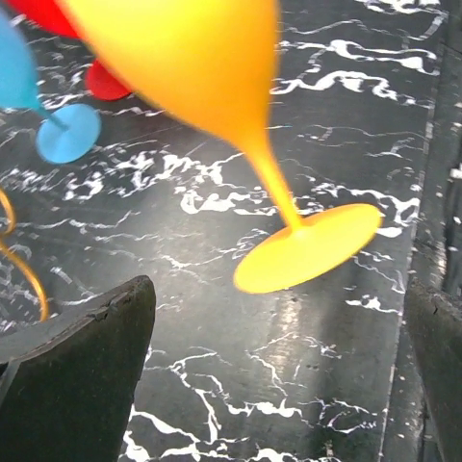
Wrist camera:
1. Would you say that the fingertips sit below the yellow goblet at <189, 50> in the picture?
Yes.
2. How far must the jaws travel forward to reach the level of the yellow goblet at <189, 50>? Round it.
It's 0.06 meters.
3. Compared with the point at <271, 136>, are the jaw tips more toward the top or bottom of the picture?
The jaw tips are nearer the bottom of the picture than the point at <271, 136>.
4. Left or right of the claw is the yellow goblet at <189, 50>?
Easy: left.
